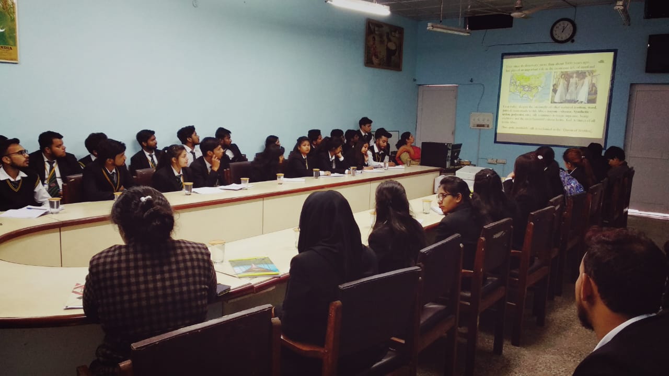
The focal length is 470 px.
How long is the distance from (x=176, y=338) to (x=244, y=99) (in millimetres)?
5932

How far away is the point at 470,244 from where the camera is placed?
9.45ft

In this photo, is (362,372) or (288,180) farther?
(288,180)

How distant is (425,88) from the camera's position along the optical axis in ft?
33.3

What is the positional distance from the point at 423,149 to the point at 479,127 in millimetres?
2584

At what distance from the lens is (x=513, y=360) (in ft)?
9.64

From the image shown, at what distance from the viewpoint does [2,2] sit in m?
4.53

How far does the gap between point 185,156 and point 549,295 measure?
3598mm

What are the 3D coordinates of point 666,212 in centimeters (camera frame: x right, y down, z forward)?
(549, 41, 772)

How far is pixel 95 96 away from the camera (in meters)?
5.31

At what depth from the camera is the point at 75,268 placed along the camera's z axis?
7.45 ft

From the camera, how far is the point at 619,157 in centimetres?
585

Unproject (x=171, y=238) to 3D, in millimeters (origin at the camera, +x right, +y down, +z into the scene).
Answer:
(-622, 192, 1774)

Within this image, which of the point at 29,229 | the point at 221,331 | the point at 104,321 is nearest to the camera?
the point at 221,331

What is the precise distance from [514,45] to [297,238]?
7.55 m

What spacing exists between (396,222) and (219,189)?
264 centimetres

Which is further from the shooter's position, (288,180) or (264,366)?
(288,180)

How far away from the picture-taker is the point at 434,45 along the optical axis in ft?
32.1

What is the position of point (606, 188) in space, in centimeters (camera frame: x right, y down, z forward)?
(312, 0, 534)

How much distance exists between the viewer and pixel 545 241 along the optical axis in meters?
3.18

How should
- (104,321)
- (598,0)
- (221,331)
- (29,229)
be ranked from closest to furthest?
(221,331) < (104,321) < (29,229) < (598,0)

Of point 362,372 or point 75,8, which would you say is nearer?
point 362,372

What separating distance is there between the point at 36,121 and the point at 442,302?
4.61m
